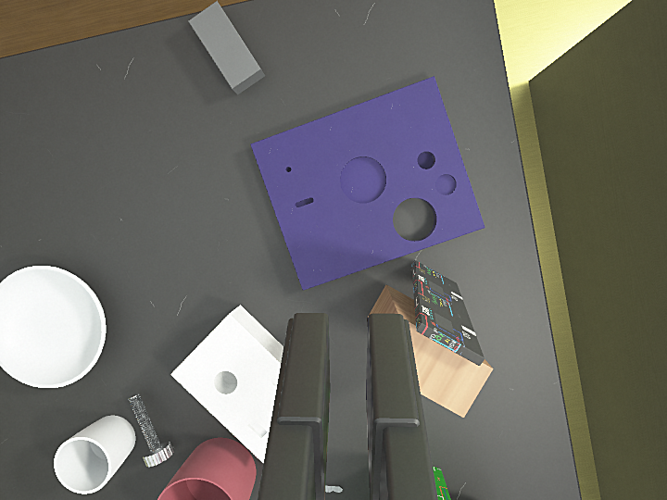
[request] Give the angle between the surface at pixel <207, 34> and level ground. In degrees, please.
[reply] 0 degrees.
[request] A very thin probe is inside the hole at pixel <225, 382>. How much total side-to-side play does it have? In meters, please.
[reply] 0.019 meters.
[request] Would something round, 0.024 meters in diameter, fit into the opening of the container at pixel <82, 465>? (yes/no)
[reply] Yes.
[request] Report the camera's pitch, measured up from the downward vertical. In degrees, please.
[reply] 5 degrees.
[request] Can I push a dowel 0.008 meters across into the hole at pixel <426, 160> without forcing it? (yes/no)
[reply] Yes.
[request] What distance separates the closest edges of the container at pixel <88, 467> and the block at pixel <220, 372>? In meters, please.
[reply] 0.074 meters.
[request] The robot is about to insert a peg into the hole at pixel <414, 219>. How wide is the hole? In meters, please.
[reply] 0.035 meters.
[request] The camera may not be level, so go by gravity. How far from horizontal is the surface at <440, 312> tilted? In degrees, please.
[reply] 80 degrees.
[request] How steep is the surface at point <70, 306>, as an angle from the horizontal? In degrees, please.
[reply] 0 degrees.
